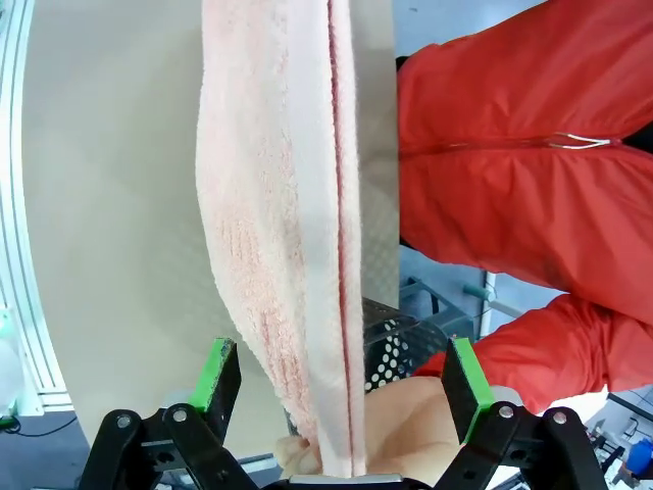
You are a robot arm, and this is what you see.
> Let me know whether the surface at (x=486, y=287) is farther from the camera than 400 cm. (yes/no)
No.
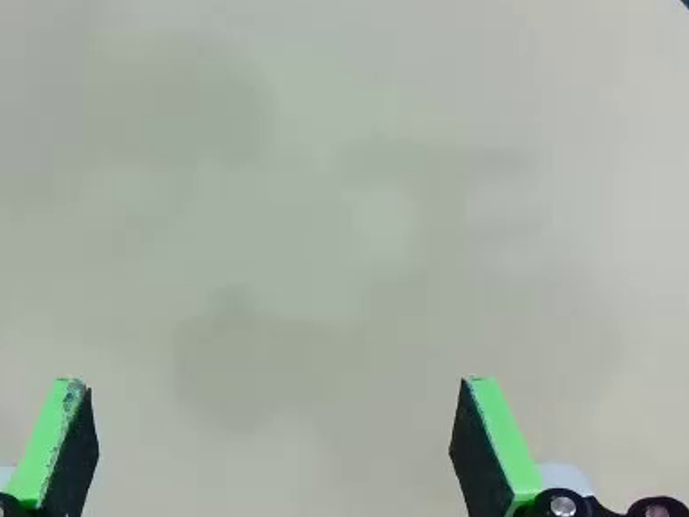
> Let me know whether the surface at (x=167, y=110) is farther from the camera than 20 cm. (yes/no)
Yes.
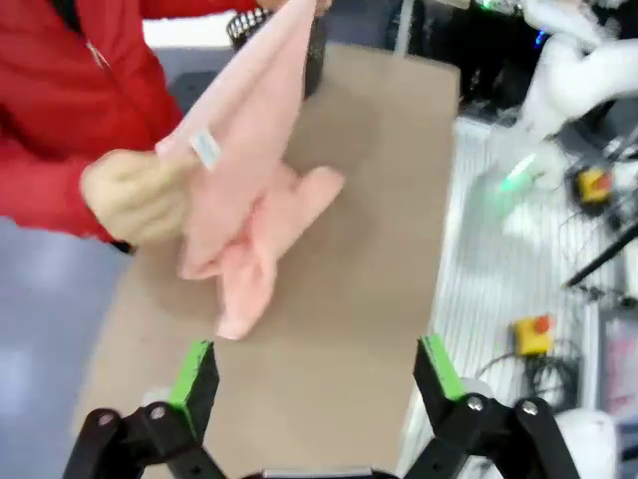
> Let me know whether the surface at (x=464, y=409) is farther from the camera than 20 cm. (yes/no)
No.
